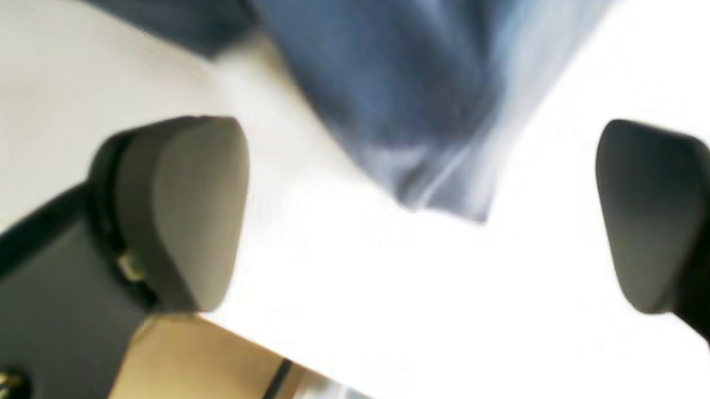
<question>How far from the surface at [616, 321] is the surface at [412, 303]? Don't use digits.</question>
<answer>Eighty millimetres</answer>
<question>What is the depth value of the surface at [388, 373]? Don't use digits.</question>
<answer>One hundred ninety-eight millimetres</answer>
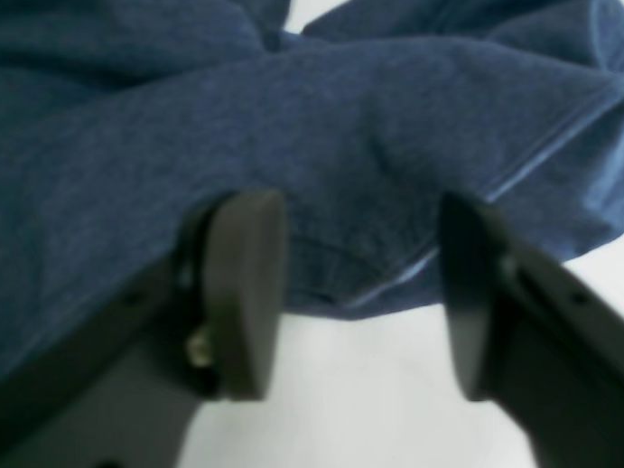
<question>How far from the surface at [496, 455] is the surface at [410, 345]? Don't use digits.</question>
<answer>Fifty-three millimetres</answer>
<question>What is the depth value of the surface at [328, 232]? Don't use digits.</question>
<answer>One hundred sixty-one millimetres</answer>
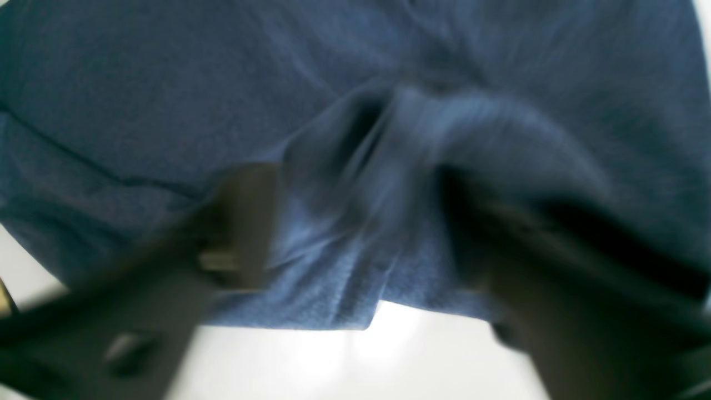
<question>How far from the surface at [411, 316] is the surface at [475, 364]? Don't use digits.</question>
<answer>Forty-seven millimetres</answer>
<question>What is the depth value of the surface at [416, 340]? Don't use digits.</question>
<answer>One hundred ninety-seven millimetres</answer>
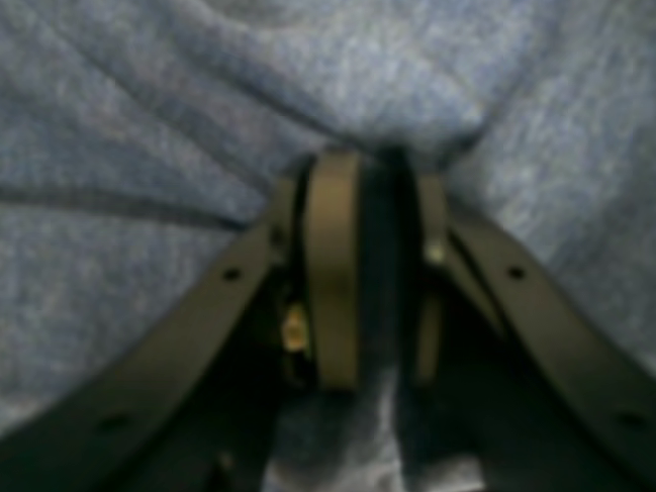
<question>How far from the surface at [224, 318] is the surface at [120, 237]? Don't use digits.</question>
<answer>Fifty millimetres</answer>
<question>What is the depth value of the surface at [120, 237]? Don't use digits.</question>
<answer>One hundred fifteen millimetres</answer>
